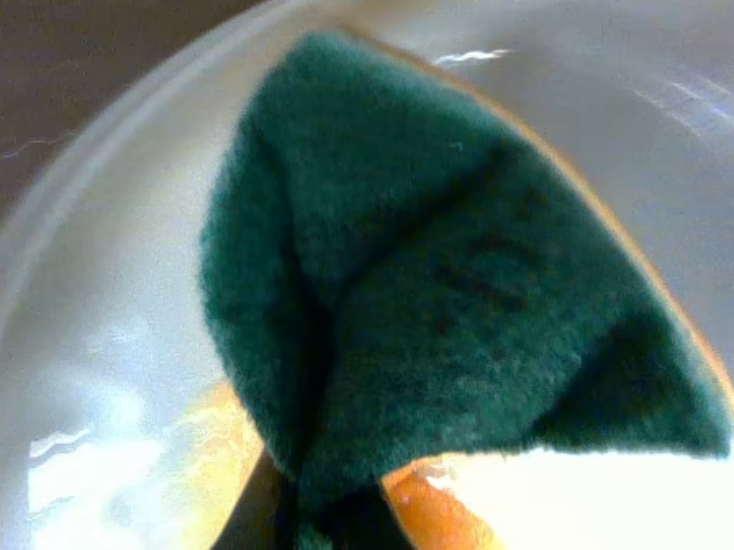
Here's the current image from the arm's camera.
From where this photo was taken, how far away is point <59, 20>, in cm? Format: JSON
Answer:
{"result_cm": 8.1}
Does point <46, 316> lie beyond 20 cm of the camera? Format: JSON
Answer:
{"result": false}
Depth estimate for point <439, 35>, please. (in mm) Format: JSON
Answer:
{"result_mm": 99}
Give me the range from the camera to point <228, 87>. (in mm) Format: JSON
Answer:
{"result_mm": 91}
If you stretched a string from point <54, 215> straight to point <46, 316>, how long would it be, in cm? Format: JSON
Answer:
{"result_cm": 1.9}
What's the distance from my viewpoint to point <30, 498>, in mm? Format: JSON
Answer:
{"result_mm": 97}
